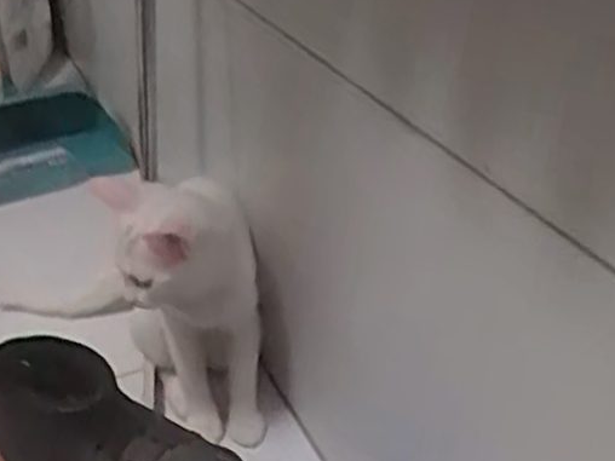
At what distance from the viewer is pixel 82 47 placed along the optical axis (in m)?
1.176

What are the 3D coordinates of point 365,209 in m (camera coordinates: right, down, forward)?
(0.040, -0.014, 0.590)

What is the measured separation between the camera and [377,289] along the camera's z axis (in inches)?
25.15

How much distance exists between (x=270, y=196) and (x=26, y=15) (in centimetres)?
74.7

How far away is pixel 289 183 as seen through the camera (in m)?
0.669

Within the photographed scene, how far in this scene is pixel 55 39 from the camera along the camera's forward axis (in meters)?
1.379

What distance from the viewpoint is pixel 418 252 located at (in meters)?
0.564

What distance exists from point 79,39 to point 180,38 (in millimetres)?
432

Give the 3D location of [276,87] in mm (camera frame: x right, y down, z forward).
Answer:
(-23, -105, 623)

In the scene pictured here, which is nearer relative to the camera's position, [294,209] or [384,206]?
[384,206]

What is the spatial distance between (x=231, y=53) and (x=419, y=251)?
0.240 metres

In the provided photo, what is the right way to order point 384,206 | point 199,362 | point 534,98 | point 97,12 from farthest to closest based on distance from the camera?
1. point 97,12
2. point 199,362
3. point 384,206
4. point 534,98

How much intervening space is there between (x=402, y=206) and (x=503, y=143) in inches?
7.29

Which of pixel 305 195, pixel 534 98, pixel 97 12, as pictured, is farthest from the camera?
pixel 97 12

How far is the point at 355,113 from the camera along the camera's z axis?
0.524 meters

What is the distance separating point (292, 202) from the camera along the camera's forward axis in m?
0.680

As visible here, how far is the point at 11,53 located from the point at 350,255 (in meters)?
0.808

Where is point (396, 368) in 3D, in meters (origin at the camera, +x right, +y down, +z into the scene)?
(0.071, 0.111, 0.684)

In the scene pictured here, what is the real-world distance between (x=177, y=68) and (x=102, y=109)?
39.7 centimetres

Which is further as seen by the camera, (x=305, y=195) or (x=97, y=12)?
(x=97, y=12)

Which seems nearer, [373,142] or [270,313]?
[373,142]

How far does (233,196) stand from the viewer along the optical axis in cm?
75.5

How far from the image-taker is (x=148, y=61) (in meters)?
0.721
